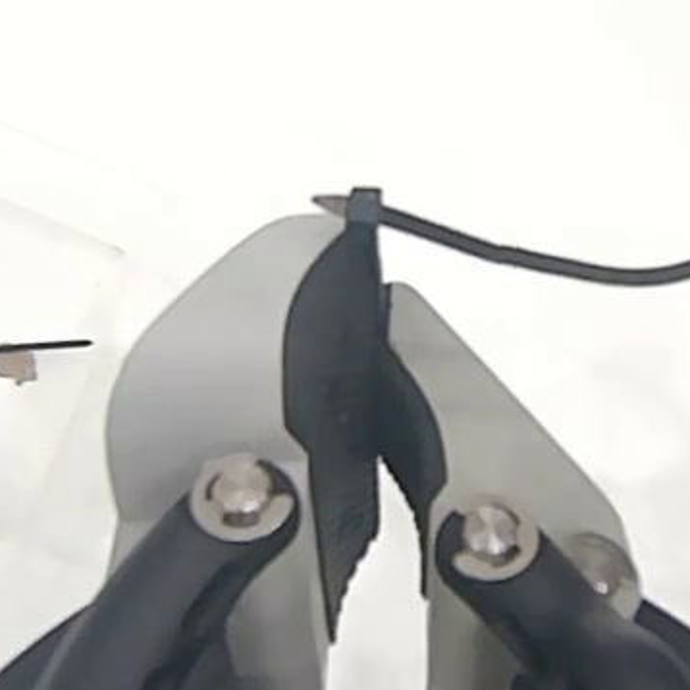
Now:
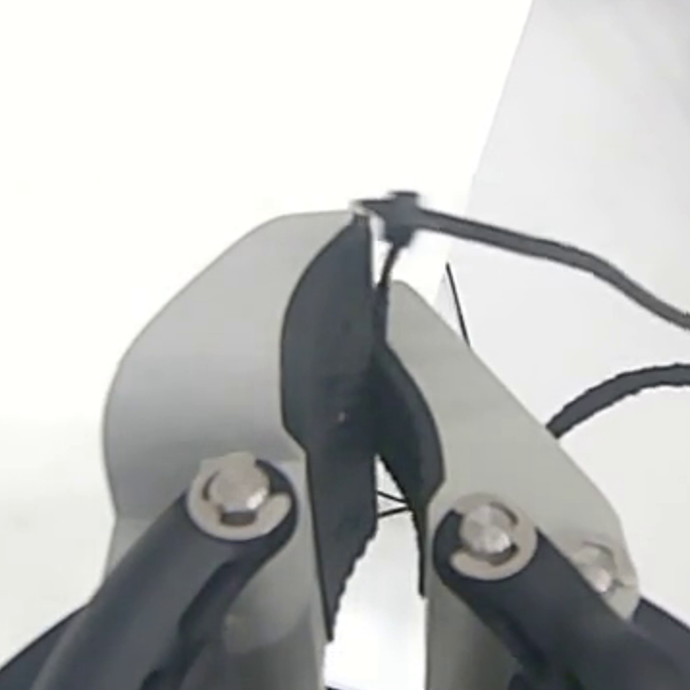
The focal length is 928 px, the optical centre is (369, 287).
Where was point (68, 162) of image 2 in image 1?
[379, 161]
